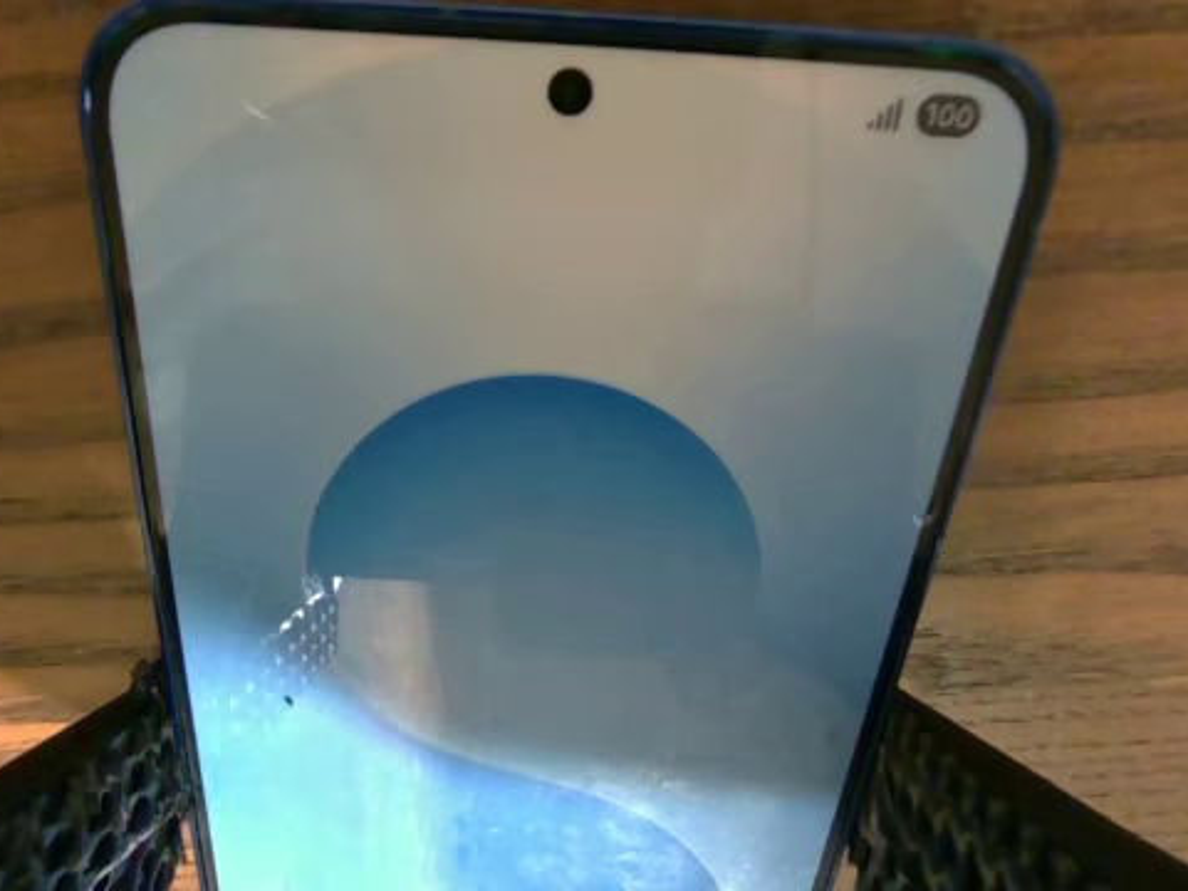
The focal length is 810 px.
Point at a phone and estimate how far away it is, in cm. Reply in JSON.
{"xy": [563, 273], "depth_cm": 6.7}
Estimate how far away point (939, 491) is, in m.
0.07
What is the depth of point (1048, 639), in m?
0.09
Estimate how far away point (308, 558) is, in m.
0.08
